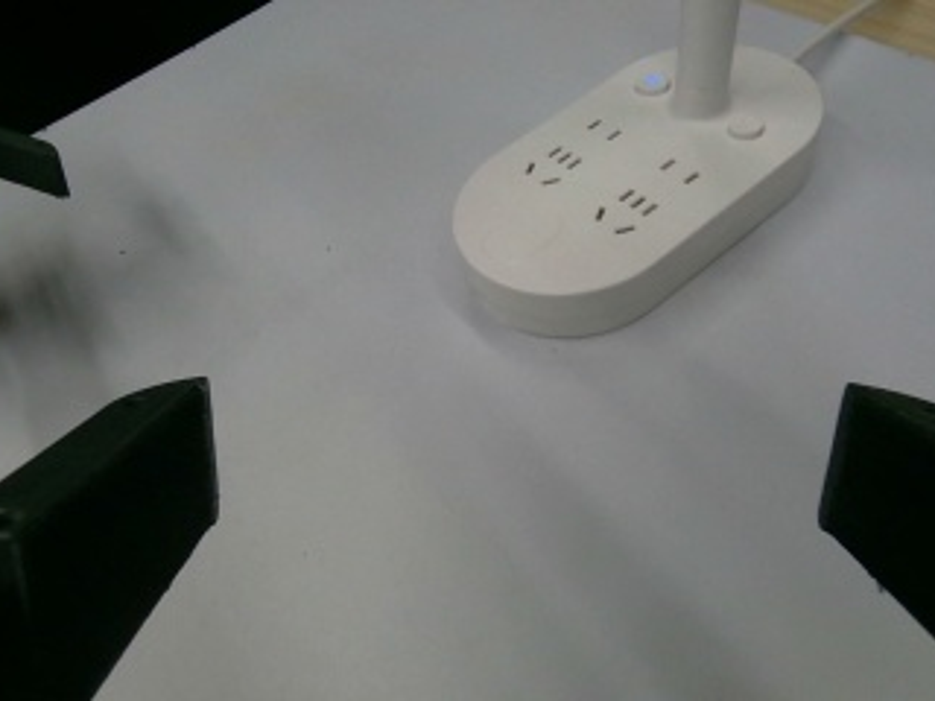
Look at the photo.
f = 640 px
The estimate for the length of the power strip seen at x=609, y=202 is 0.18 m.
